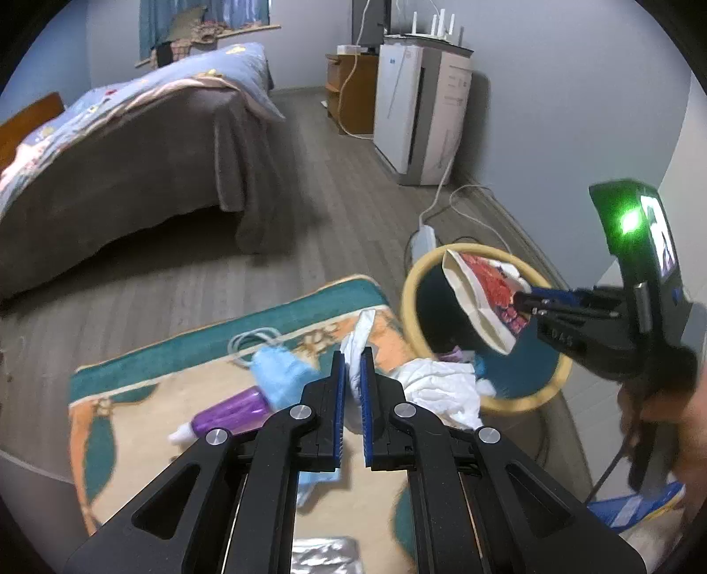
- Does the spot at (572, 408) or the white crumpled tissue at pixel (359, 330) sit farther from the camera?
- the spot at (572, 408)
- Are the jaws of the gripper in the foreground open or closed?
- The gripper is nearly closed, with its jaws holding a piece of white material.
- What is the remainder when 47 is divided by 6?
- The remainder is 5.
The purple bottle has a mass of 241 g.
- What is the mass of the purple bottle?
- The purple bottle has a mass of 241 g.
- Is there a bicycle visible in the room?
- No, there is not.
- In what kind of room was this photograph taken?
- The photograph was taken in a bedroom.
